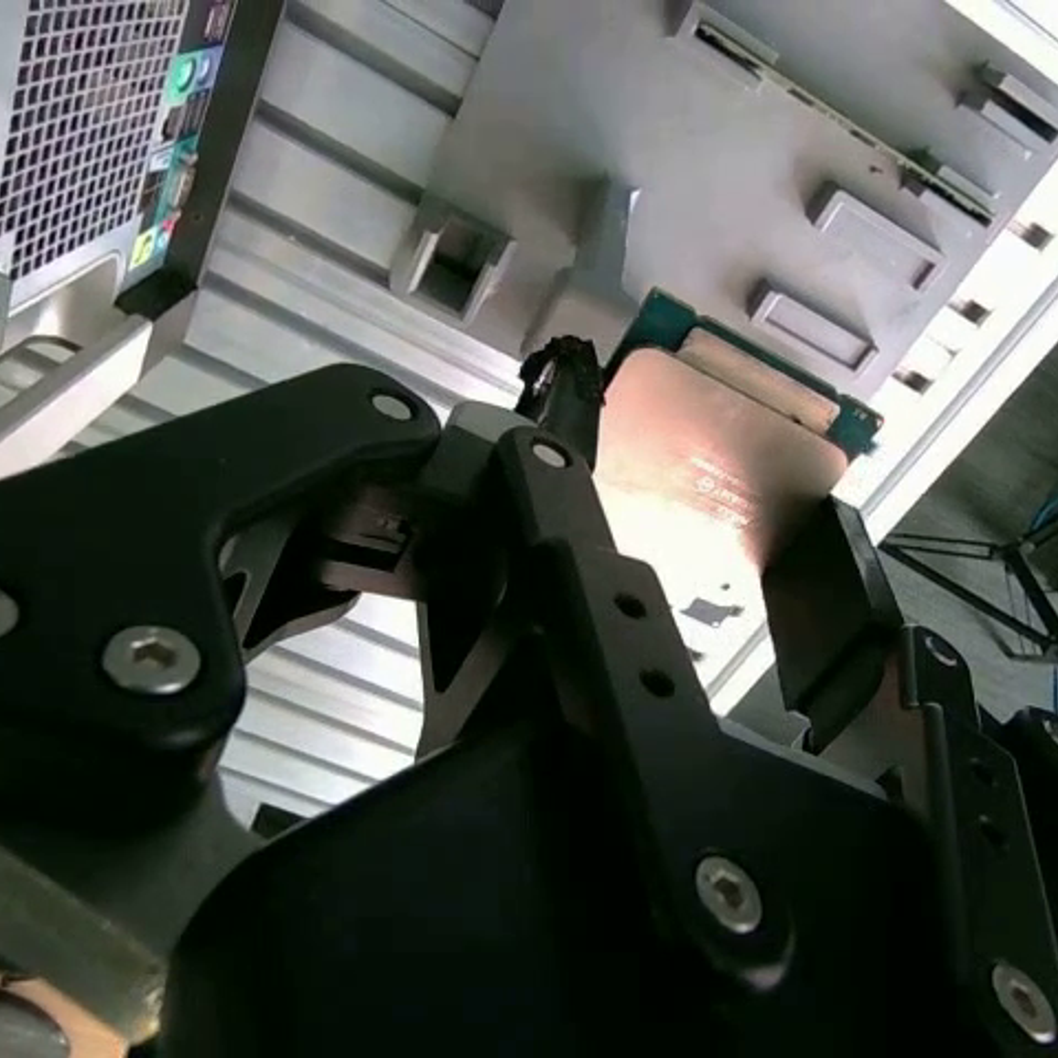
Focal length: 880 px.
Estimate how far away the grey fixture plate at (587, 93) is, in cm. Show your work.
True span ≈ 23.6 cm
Edge pixels: (441, 143), (1012, 212)
Span in the image = √((1012 − 441)² + (212 − 143)²) = 575 px
Depth = focal length × true span / span in the image = 880 × 23.6 / 575 = 36.1 cm
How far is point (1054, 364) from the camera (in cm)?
130.9
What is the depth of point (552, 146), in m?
0.35
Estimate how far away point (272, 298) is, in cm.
39.1
